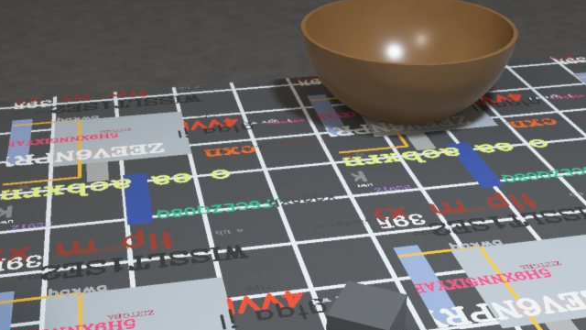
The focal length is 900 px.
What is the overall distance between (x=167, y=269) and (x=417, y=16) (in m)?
0.364

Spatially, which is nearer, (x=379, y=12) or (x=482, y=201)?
(x=482, y=201)

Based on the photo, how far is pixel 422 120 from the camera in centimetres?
68.6

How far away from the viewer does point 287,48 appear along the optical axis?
9.661 feet

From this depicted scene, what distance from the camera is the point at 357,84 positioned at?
0.658 m

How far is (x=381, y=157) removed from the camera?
2.152ft

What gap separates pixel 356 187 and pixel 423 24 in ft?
0.736

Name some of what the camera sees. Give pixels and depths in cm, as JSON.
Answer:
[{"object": "bowl", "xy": [407, 41], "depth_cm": 78.3}]

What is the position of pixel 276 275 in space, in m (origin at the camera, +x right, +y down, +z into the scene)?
(-0.010, 0.064, 0.522)

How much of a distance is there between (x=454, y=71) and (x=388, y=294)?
0.783 ft

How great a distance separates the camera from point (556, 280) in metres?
0.517

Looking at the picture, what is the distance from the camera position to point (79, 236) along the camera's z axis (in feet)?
1.836

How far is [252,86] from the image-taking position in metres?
0.774

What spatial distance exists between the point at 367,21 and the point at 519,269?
318 millimetres

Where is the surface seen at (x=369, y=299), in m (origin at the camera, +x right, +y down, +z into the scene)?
(0.038, 0.067, 0.448)

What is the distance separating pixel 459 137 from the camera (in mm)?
684

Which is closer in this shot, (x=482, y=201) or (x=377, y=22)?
(x=482, y=201)
